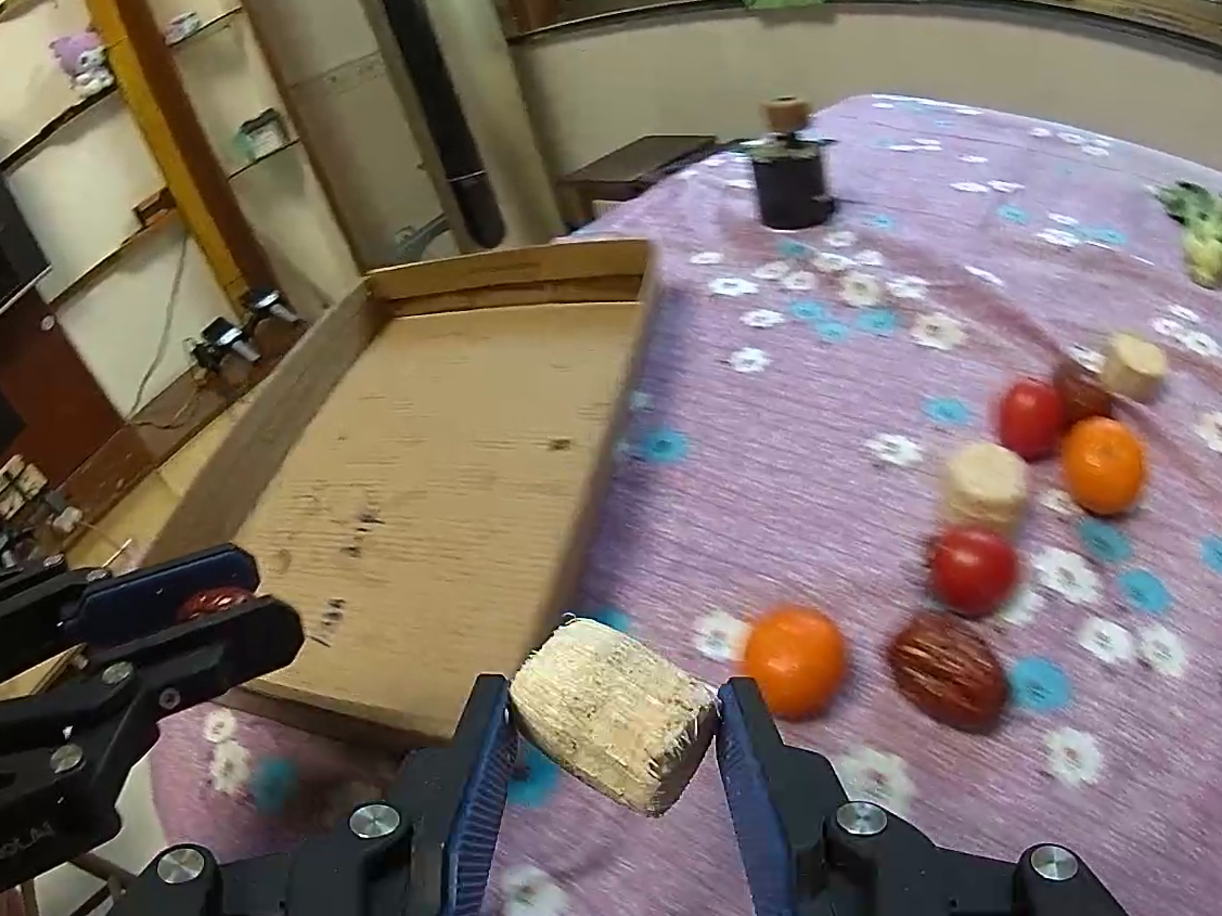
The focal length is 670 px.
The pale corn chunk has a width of 4 cm.
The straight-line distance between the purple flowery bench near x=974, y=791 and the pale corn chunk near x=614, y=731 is 13 cm.
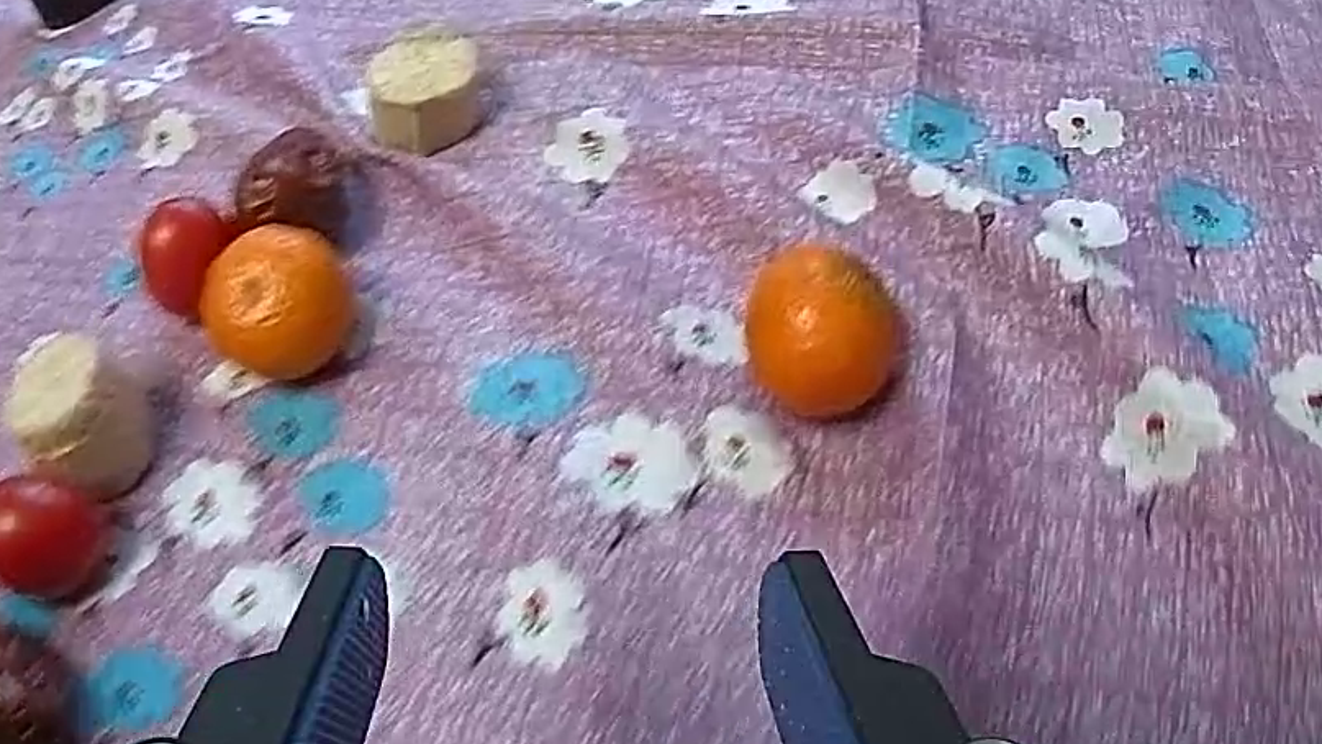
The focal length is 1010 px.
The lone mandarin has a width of 3 cm.
